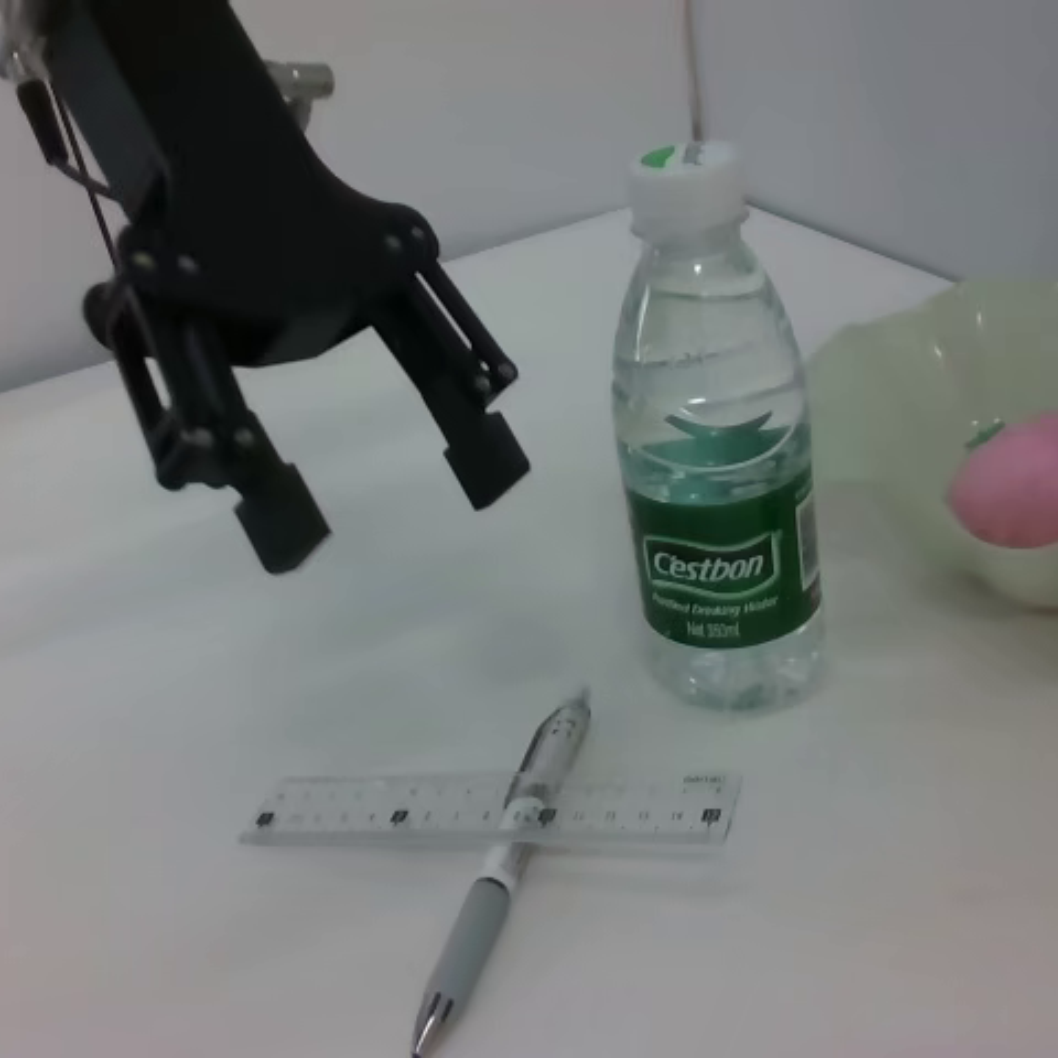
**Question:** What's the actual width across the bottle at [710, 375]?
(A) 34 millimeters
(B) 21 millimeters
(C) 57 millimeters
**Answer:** C

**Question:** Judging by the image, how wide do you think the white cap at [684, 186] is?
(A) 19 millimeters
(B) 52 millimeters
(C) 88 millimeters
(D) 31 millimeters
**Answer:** D

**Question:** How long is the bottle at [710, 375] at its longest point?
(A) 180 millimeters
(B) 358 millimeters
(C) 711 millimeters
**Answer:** A

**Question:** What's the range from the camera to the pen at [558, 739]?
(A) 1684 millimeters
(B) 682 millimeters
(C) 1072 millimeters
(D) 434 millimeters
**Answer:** D

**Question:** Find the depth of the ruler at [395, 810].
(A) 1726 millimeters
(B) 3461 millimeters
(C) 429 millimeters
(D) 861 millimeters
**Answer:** C

